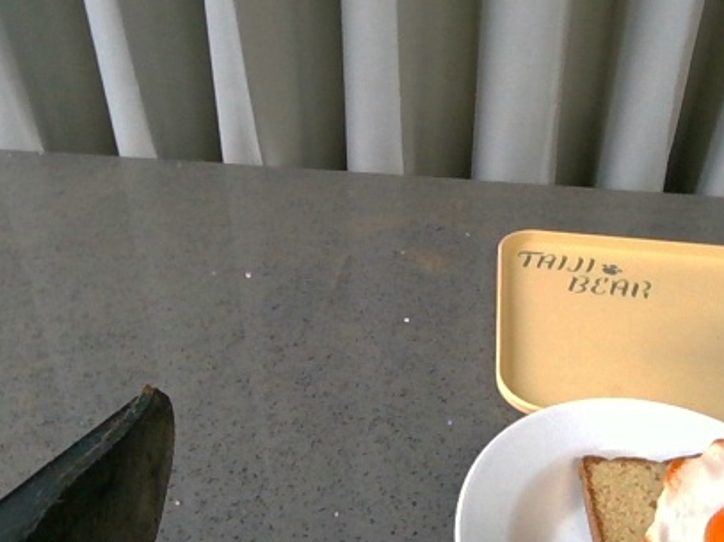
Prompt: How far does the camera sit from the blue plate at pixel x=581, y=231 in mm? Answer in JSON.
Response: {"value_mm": null}

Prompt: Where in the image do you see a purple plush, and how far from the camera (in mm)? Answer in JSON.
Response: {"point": null, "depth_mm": null}

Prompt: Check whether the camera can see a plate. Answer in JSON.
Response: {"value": true}

